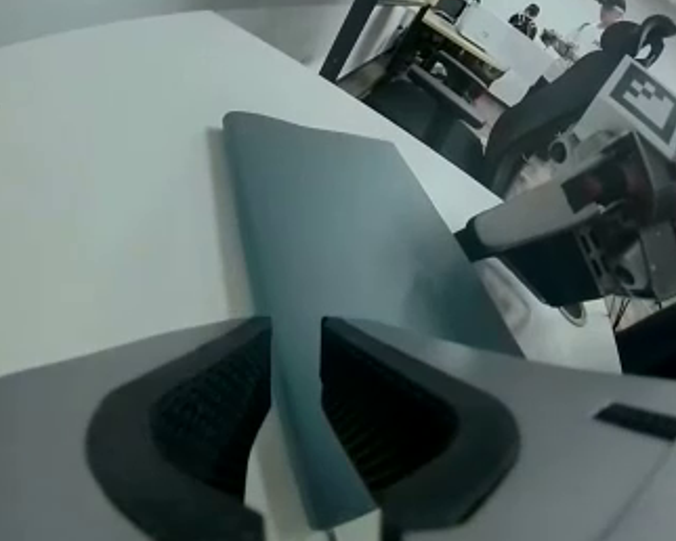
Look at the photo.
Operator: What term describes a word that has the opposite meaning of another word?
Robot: An antonym
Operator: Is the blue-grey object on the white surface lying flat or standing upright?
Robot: It is lying flat on the white surface.
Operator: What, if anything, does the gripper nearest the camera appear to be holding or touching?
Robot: The gripper's jaws appear to be around the near end of a flat, blue-grey object.
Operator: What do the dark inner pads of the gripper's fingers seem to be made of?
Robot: They seem to be made of black rubber or a similar flexible plastic.
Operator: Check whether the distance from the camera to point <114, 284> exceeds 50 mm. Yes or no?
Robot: yes
